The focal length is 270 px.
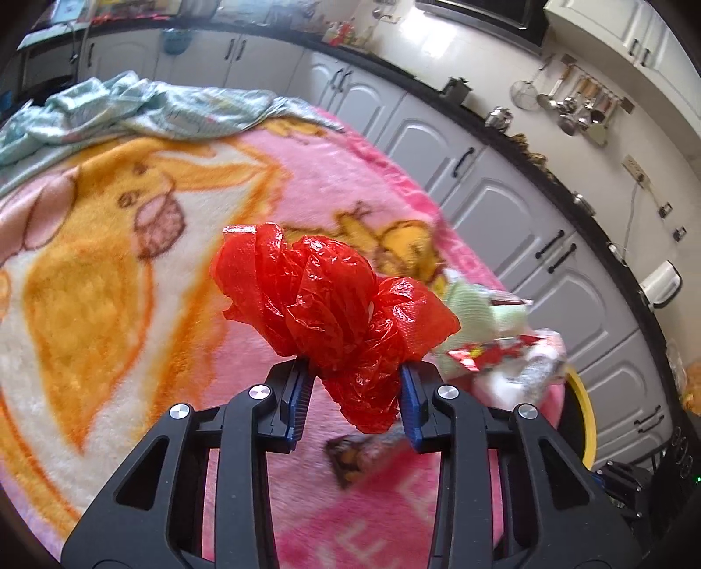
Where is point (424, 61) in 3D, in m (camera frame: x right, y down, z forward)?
(0.460, -1.357, 1.231)

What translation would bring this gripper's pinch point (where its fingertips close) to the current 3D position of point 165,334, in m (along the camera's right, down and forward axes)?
(-0.113, 0.000, 0.005)

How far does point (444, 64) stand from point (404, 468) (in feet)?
5.91

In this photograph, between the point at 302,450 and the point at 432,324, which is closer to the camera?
the point at 432,324

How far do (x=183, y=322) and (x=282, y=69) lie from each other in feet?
5.46

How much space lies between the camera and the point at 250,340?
0.529ft

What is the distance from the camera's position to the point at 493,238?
79.9cm

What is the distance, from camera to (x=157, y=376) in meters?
0.12

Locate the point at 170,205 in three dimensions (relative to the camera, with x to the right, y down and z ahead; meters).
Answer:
(-0.162, -0.065, 0.197)

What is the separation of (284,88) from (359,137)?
125.3 cm

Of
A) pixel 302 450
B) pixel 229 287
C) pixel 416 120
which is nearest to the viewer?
pixel 229 287

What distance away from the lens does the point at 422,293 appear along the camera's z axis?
0.11m

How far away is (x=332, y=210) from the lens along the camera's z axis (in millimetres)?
294

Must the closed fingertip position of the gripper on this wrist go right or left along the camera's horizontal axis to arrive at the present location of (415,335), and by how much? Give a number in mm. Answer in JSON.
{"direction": "right", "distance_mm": 24}

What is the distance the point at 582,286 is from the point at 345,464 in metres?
0.86

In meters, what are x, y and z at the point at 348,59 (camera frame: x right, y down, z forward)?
(-0.008, -1.051, 0.982)

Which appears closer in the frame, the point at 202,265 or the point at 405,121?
the point at 202,265

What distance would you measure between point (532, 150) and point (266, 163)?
1.32 meters

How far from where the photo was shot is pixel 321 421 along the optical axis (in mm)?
147

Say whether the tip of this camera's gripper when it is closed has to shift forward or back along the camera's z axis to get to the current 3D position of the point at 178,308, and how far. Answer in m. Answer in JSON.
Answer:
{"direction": "forward", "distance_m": 0.019}

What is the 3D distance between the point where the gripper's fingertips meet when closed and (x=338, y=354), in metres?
0.04

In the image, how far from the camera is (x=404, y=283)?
109 millimetres

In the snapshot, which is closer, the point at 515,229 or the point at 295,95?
the point at 515,229

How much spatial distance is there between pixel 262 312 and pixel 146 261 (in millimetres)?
139

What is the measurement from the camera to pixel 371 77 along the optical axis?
0.95 m

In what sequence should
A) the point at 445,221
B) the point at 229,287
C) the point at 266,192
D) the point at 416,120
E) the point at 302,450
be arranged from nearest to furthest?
the point at 229,287 < the point at 302,450 < the point at 266,192 < the point at 445,221 < the point at 416,120

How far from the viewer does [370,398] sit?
93 mm
